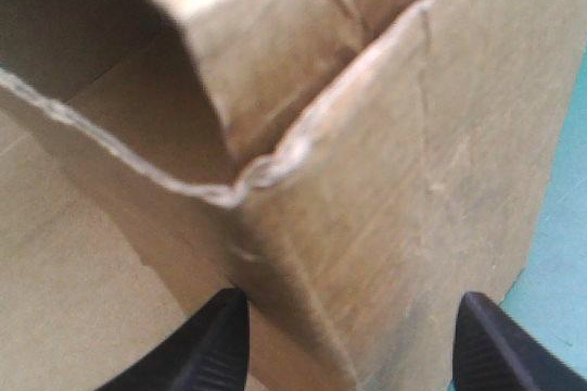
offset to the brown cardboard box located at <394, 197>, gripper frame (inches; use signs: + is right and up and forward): [0.3, 1.5, -0.5]
